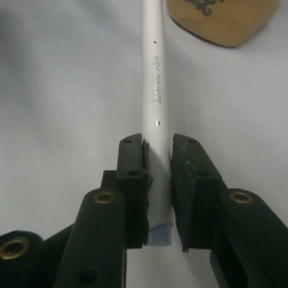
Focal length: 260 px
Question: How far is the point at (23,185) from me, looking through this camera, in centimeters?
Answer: Depth: 15.5 centimeters.

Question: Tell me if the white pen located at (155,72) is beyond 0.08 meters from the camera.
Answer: Yes.

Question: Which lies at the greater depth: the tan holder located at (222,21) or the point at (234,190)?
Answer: Looks like the tan holder located at (222,21).

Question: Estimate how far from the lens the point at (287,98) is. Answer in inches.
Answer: Its depth is about 7.0 inches.

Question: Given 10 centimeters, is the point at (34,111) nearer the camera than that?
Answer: No.

